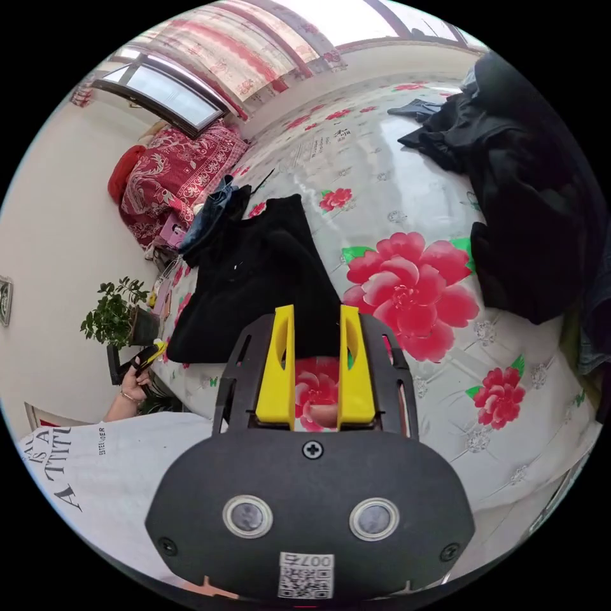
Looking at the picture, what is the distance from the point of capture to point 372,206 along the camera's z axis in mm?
328

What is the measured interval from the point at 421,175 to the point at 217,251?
669 millimetres

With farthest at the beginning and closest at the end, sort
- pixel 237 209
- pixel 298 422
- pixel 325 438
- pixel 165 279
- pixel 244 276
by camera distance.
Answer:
1. pixel 165 279
2. pixel 237 209
3. pixel 244 276
4. pixel 298 422
5. pixel 325 438

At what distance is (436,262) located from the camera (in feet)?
0.761

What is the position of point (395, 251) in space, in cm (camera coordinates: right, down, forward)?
(15.5, -10.4, 27.6)

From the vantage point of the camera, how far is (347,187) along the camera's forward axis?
1.263 ft

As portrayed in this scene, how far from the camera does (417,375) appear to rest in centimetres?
20.9

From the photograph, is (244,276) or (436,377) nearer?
(436,377)

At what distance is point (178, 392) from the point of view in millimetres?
565

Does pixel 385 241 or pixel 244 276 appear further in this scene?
pixel 244 276

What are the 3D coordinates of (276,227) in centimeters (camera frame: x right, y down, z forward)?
(-7.4, -21.3, 41.8)

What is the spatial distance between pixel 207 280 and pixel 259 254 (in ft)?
0.767

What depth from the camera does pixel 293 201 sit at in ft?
1.423

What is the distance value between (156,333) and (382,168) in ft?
4.242

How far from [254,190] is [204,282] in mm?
488

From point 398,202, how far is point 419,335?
271 mm

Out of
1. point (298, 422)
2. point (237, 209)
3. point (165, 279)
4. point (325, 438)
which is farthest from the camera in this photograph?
point (165, 279)

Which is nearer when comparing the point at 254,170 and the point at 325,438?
the point at 325,438

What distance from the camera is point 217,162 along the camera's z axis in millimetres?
1057

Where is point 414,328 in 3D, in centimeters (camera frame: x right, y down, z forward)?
(15.6, 2.4, 23.0)

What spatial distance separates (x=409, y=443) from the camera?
0.043 meters

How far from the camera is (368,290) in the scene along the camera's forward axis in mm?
285

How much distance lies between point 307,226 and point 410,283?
0.269 metres
